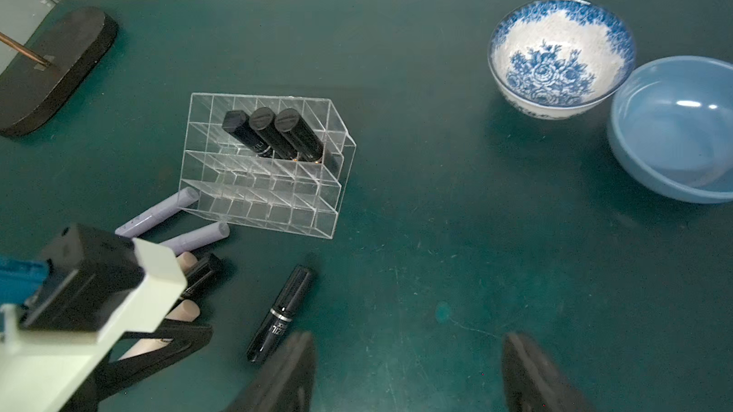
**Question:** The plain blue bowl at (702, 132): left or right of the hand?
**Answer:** right

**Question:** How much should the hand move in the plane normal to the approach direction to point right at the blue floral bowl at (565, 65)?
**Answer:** 161 mm to the right and 43 mm up

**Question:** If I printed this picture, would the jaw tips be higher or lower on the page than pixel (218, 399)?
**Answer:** higher

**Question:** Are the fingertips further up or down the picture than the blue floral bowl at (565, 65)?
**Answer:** down

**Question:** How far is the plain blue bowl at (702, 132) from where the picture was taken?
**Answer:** roughly 268 mm

